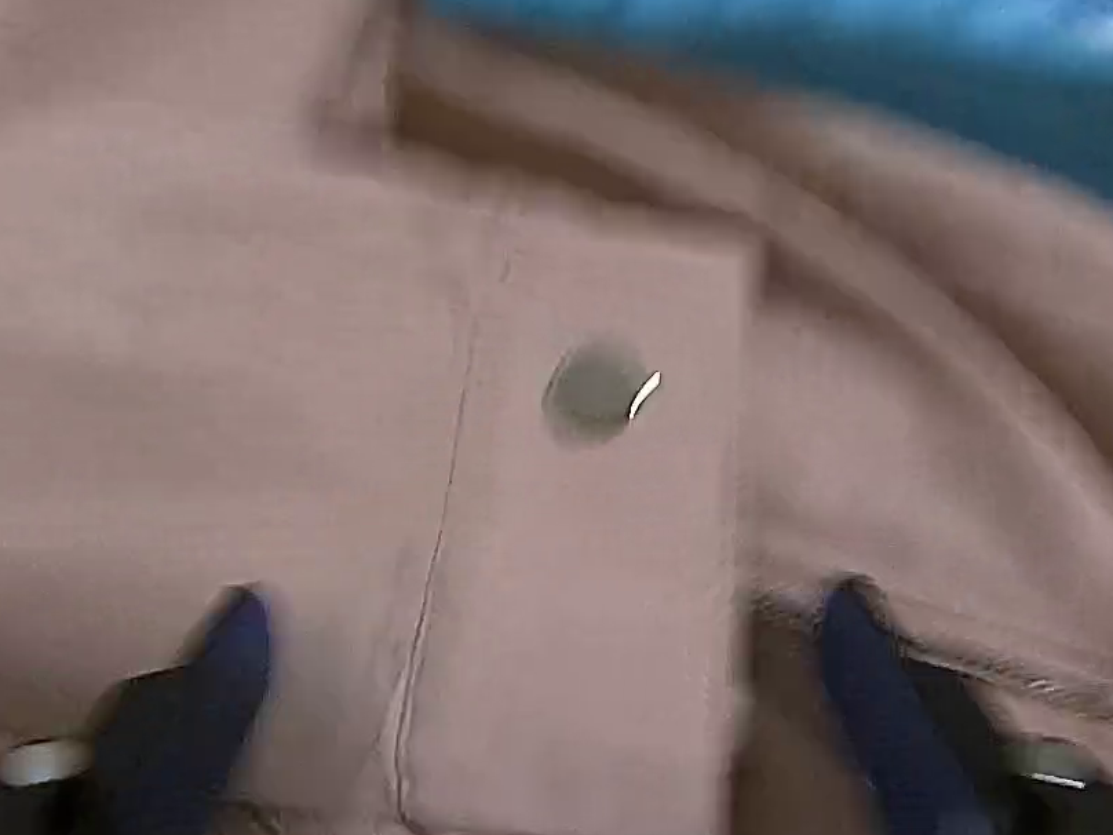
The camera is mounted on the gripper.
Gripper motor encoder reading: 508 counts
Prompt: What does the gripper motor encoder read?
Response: 508 counts

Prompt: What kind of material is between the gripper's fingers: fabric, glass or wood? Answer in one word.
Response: Fabric

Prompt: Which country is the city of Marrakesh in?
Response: Morocco

Prompt: How wide should I open the fingers to get around the metal snap at (595, 396)? (in centimetres)
Response: about 1.8 cm

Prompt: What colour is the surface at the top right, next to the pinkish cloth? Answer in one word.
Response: Blue

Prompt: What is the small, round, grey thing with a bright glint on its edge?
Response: A metal snap or button

